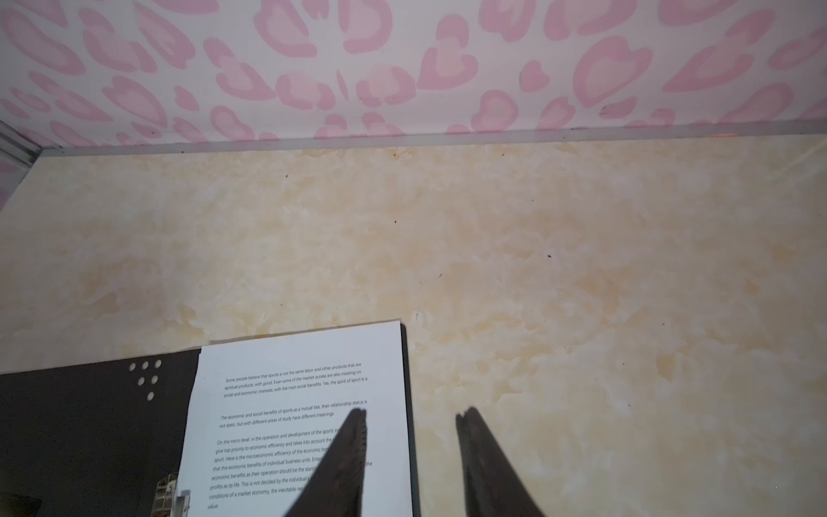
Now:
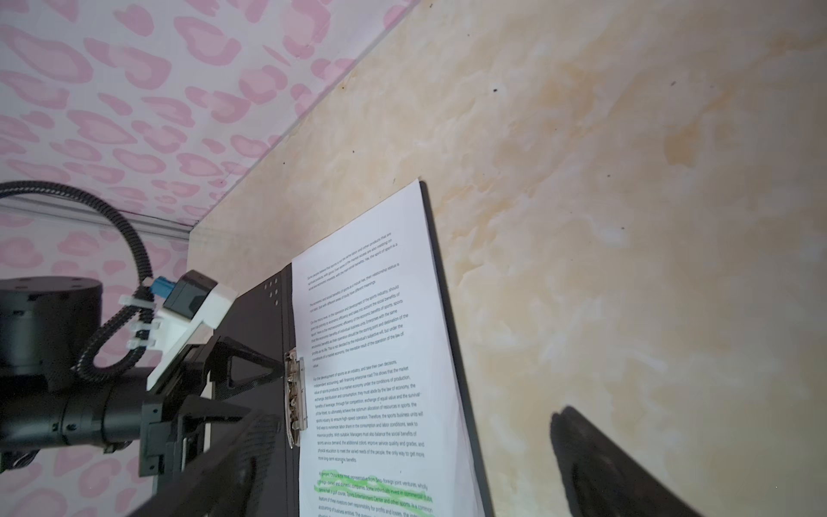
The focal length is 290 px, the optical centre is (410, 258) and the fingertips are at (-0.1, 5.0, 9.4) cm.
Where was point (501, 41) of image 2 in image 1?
[559, 223]
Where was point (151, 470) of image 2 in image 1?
out of view
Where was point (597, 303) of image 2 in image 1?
[608, 456]
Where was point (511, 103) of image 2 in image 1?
[561, 274]
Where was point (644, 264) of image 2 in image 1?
[640, 436]
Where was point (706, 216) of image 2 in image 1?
[676, 417]
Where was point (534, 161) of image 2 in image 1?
[574, 327]
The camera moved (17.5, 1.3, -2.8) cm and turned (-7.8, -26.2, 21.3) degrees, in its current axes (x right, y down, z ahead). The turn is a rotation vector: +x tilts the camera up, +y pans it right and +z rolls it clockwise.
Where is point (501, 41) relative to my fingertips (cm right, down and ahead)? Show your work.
In image 1: (559, 223)
Lens distortion: small
Corrected for the turn = (559, 223) rotated by (7.8, 26.2, -21.3) degrees = (761, 41)
Disparity in x = 761 - 501 = 260 px
Pixels from centre = 761 - 410 = 351 px
Depth = (focal length * move right - pixels from centre * move ahead) / disparity = (290 * 17.5 - 351 * (-2.8)) / 260 = (5075 - (-982.8)) / 260 = 6057.8 / 260 = 23.3 cm
Right of the camera ~ 7.3 cm
Down from the camera ~ -16.4 cm
Offset = (right, down, depth) - fingertips = (7.3, -16.4, 23.3) - (-0.1, 5.0, 9.4) = (7.4, -21.4, 13.9) cm
Between the fingers? no
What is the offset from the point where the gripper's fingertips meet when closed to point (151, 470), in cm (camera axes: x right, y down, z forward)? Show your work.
In image 1: out of view, so can't triangulate
Estimated depth ~ 22.4 cm
Right of the camera ~ -20.2 cm
Down from the camera ~ 15.4 cm
Offset = (right, down, depth) - fingertips = (-20.2, 15.4, 22.4) - (-0.1, 5.0, 9.4) = (-20.1, 10.4, 13.0) cm
Between the fingers? no
